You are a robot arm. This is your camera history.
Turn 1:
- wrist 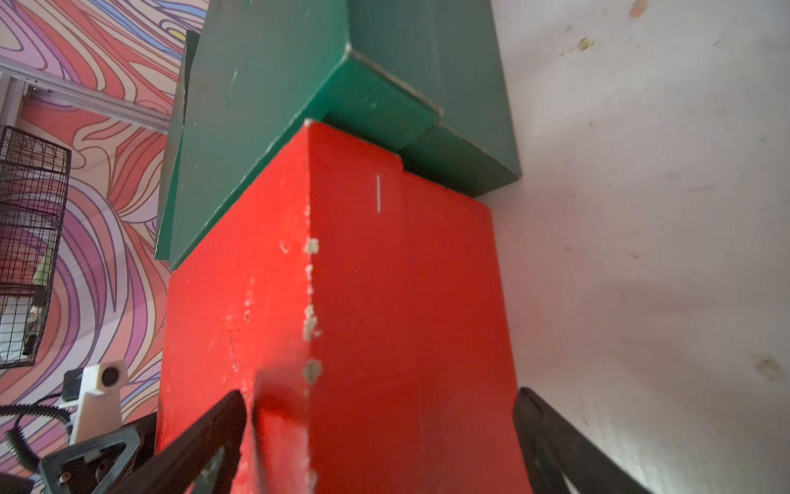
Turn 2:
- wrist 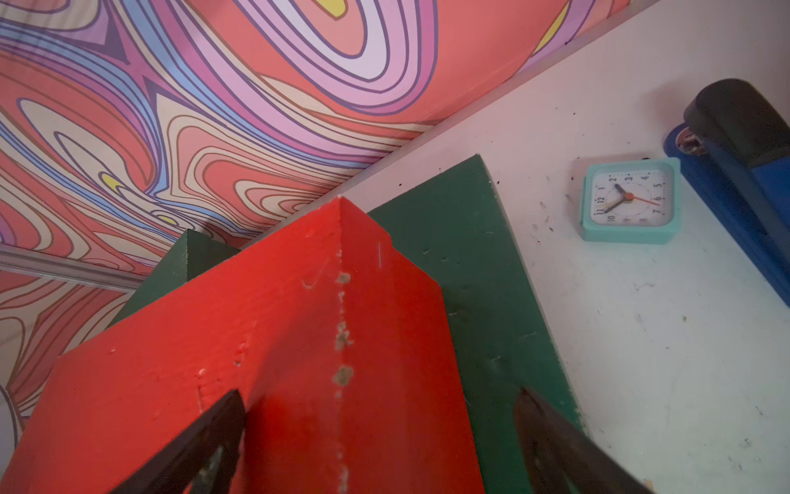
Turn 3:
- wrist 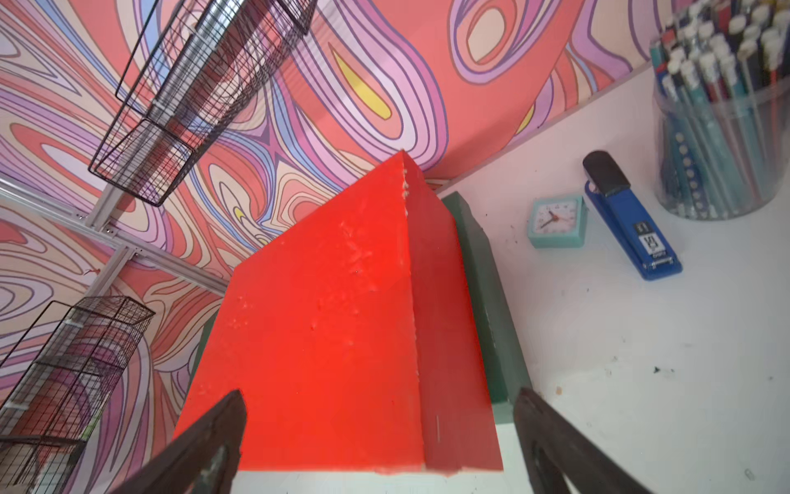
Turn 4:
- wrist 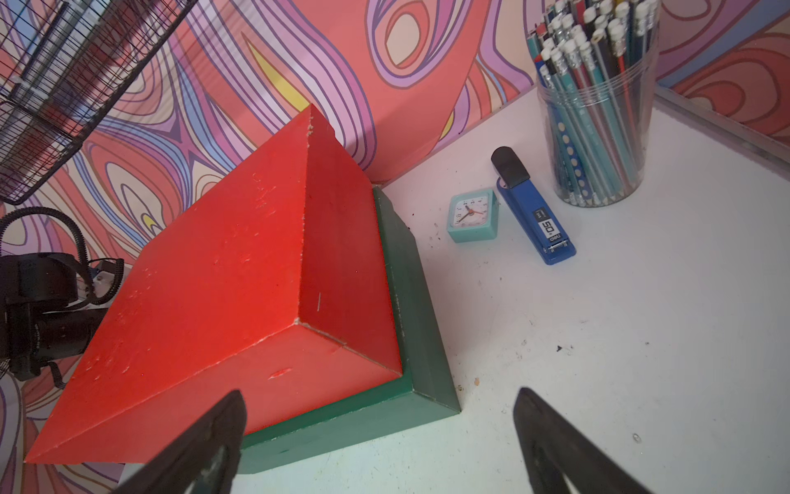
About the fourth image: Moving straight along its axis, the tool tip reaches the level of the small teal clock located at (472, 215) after 12 in.
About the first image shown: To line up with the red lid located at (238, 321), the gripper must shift left.
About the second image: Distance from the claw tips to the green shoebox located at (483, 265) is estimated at 5 in.
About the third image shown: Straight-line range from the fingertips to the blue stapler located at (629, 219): 14 in.
